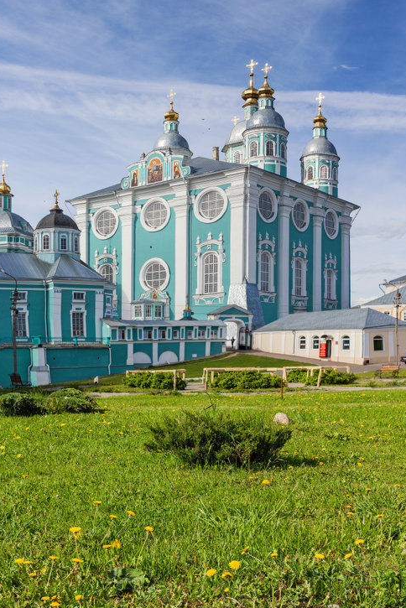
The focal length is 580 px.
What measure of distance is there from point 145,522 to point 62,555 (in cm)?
84

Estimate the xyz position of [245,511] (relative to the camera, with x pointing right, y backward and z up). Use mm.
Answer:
(359, -4882, -1765)

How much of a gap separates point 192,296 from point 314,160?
2581cm

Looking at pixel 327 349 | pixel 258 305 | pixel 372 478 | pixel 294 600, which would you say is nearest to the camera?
pixel 294 600

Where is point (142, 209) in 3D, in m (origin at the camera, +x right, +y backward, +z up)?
(-6.24, -59.09, 9.72)

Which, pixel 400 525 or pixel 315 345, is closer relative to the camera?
pixel 400 525

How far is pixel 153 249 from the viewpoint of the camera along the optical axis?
58164 millimetres

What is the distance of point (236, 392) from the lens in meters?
22.7

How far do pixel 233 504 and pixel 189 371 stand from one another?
30738 millimetres

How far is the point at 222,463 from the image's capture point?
668 cm

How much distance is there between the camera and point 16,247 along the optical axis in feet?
167

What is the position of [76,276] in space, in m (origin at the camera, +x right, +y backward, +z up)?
(-9.42, -42.97, 2.07)

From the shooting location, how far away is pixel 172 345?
43.5 m

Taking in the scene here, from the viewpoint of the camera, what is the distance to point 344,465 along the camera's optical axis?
6.91 m

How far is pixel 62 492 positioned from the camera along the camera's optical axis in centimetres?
561

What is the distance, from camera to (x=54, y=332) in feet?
137

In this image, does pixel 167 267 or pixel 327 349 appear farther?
pixel 167 267

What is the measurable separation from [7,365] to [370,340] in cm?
2519

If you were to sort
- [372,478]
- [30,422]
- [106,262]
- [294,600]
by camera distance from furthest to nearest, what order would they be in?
[106,262] → [30,422] → [372,478] → [294,600]

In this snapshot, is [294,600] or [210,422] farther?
[210,422]

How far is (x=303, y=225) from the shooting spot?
59696 mm

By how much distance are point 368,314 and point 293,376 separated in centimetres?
1738

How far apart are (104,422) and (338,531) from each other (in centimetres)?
684
